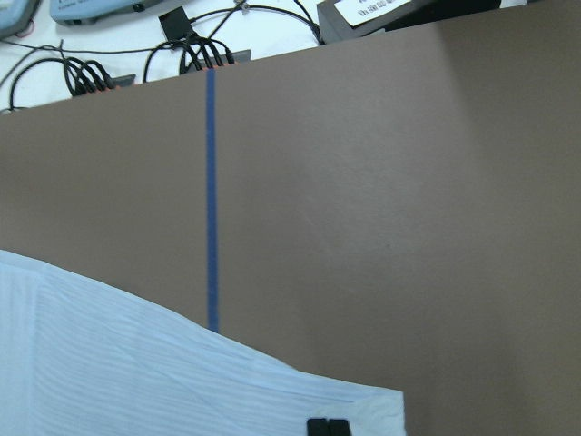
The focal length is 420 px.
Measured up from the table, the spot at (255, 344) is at 0 millimeters.
